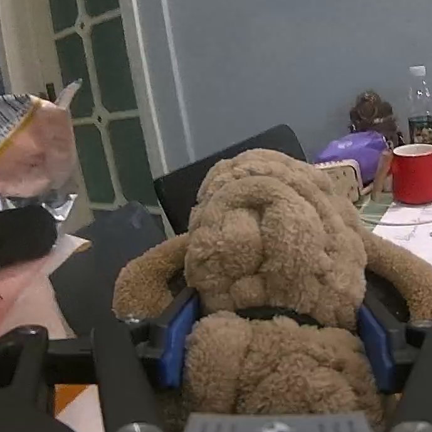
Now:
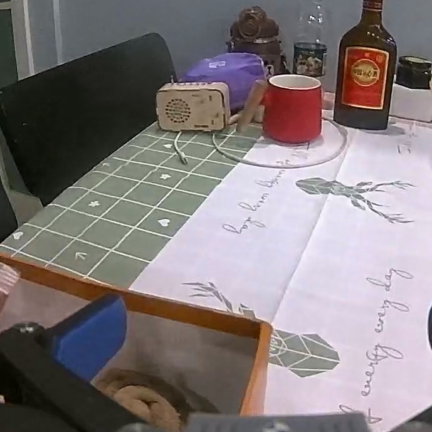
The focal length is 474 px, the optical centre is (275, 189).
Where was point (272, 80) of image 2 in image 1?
[395, 151]
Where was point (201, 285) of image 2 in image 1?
hidden
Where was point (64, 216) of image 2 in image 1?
hidden
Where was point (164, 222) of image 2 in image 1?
hidden
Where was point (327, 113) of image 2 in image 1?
out of view
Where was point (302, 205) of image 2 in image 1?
out of view
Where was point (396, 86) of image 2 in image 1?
out of view
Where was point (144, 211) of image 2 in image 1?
hidden
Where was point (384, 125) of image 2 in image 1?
out of view
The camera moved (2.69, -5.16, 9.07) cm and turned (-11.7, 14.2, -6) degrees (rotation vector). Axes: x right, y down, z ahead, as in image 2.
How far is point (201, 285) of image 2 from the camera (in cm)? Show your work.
Match in image 1: hidden, so can't triangulate
Depth by eye ≈ 43.0 cm
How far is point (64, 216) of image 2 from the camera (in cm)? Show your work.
Match in image 1: hidden, so can't triangulate
Depth by eye ≈ 51.8 cm
